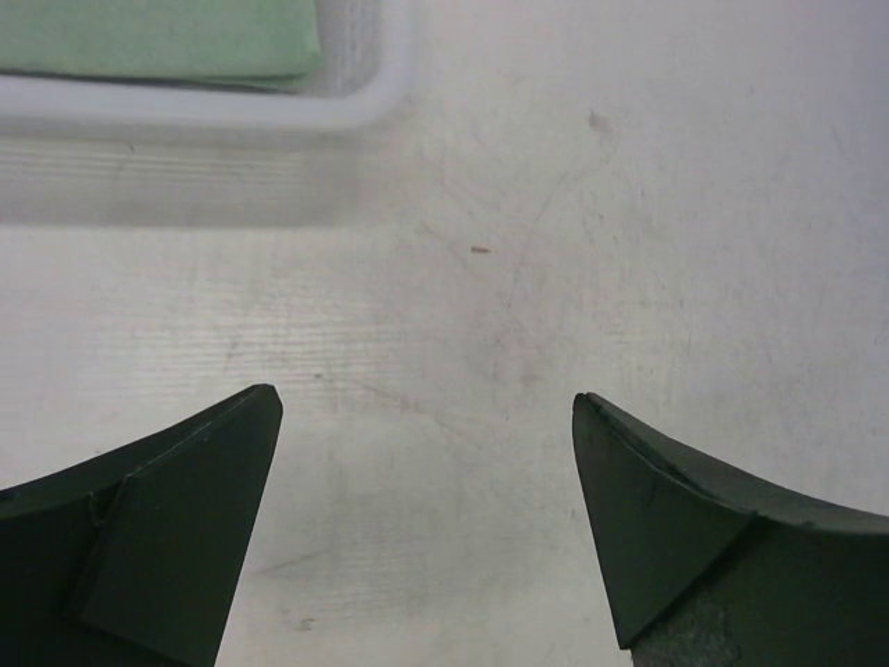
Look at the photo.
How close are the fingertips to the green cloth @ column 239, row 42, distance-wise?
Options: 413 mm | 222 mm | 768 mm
222 mm
